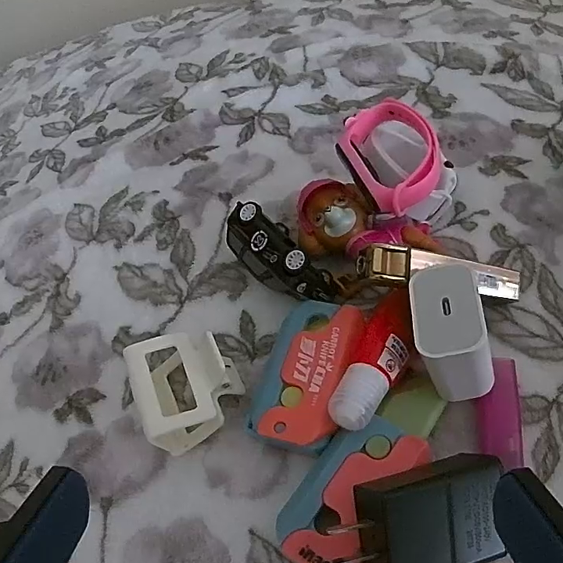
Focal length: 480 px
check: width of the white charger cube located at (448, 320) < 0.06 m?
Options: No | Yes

Yes

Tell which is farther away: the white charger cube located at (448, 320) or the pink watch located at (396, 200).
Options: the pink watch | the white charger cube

the pink watch

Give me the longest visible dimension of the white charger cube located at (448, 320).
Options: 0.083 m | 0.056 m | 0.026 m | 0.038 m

0.056 m

